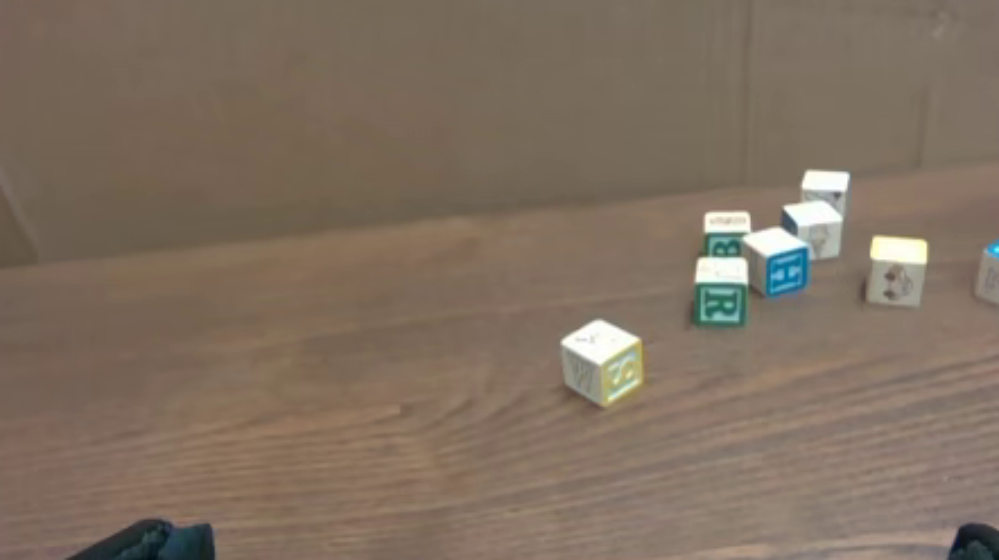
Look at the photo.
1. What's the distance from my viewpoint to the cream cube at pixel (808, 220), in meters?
0.485
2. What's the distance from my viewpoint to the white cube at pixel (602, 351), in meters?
0.378
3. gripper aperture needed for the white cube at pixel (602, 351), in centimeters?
4.2
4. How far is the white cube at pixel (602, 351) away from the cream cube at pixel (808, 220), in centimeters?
19.7
